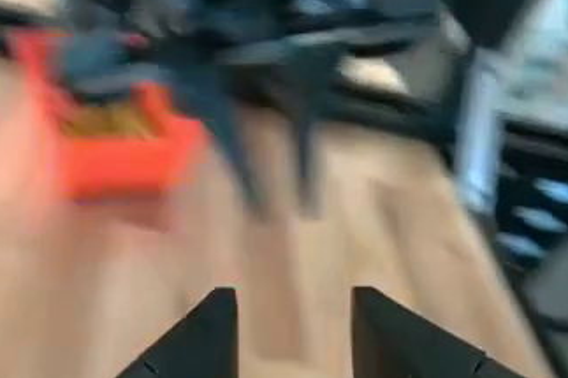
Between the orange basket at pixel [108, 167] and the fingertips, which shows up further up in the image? the orange basket at pixel [108, 167]
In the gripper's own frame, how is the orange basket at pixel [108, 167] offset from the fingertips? 11.1 centimeters to the left, 5.1 centimeters down and 30.2 centimeters forward
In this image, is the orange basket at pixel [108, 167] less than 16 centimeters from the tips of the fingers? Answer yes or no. no
